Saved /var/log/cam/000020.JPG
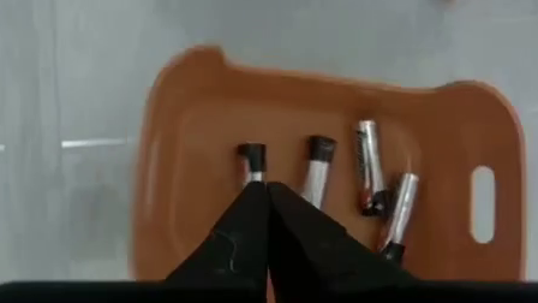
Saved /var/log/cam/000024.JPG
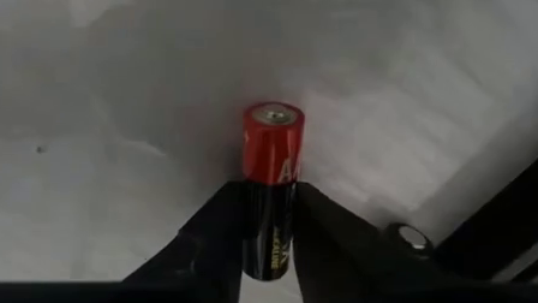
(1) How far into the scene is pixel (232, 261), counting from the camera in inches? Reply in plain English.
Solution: I'd estimate 3.2 inches.
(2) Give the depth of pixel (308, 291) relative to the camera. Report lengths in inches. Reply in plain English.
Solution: Pixel (308, 291) sits about 3.6 inches away.
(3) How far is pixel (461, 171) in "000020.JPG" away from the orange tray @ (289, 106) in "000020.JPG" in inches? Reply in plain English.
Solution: About 3.4 inches, straight-line.
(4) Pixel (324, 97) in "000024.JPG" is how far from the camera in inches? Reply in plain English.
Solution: Close to 3.9 inches.
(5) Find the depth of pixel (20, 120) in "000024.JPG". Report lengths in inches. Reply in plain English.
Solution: Around 3.4 inches.
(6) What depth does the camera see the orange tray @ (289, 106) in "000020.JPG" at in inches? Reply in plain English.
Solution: It's about 8.1 inches away.
